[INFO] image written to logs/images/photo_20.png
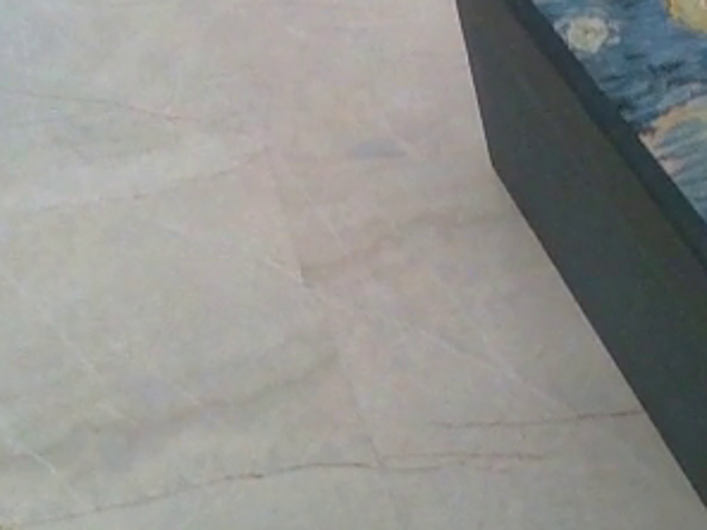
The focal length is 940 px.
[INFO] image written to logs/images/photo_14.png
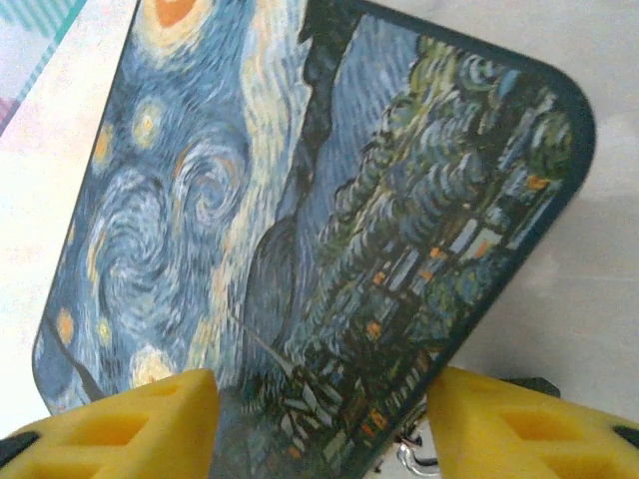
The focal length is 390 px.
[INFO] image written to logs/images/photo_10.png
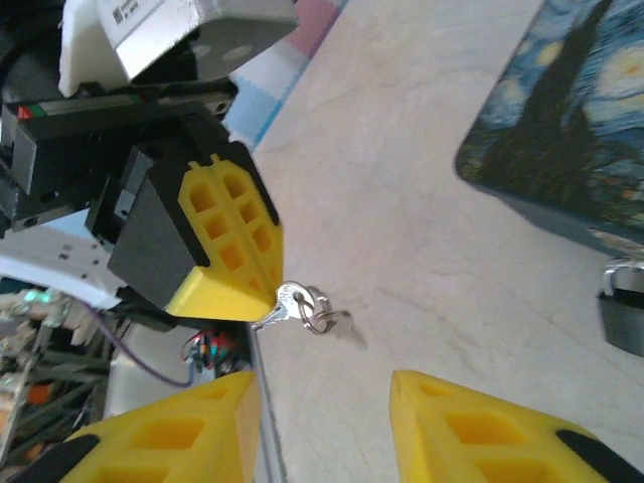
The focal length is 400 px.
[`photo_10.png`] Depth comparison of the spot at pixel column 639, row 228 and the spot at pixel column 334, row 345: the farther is the spot at pixel column 334, row 345.
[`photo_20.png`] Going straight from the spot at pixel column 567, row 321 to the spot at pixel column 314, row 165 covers 7.1 cm.
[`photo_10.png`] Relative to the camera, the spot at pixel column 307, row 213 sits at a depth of 46.3 cm.
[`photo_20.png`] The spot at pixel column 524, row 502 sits 16.1 cm from the camera.
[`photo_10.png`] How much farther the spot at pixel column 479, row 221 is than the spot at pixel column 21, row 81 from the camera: 12.8 cm.
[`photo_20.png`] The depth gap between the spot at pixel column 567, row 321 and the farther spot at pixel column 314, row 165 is 3.9 cm.
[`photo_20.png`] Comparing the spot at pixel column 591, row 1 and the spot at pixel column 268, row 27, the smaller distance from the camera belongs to the spot at pixel column 591, row 1.
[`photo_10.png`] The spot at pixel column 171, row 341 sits 67.6 cm from the camera.
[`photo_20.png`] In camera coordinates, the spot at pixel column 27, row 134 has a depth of 24.6 cm.
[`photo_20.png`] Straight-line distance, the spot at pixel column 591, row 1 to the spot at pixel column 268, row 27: 14.1 cm.
